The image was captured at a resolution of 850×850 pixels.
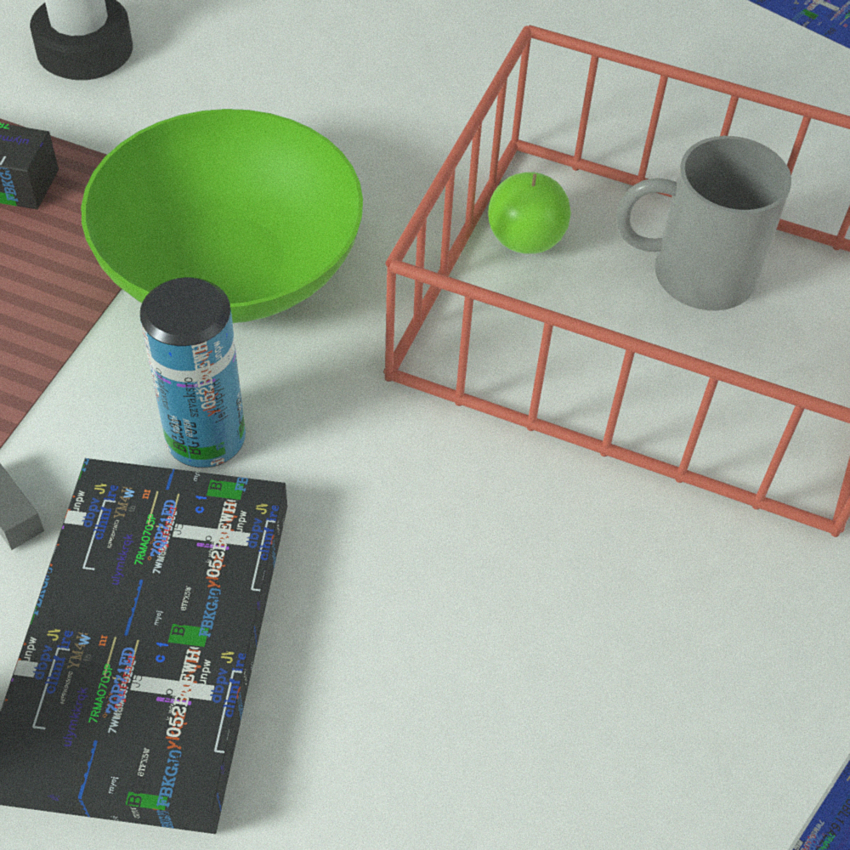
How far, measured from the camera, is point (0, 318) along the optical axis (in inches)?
37.13

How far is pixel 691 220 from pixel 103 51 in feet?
1.635

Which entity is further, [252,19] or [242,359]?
[252,19]

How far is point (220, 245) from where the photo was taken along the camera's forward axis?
0.987m

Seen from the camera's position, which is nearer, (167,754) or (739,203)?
(167,754)

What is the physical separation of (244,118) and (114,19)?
18.4 centimetres

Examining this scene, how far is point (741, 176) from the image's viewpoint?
962mm

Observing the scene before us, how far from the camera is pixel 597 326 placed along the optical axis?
805 millimetres

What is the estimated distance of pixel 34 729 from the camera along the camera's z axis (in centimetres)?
73.5

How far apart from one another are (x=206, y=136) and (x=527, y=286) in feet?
0.874

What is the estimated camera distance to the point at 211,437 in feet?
2.779

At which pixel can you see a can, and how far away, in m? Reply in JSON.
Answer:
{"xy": [195, 370], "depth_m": 0.790}

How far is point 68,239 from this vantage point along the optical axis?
99.0 cm

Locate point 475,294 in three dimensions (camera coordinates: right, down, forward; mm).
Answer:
(31, -80, 819)

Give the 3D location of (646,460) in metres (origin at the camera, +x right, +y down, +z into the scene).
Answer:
(0.146, 0.023, 0.882)

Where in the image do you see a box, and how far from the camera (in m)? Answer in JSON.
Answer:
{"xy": [142, 647], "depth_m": 0.767}

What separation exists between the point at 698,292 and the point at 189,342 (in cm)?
38.8

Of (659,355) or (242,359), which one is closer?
(659,355)

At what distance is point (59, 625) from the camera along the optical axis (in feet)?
2.538
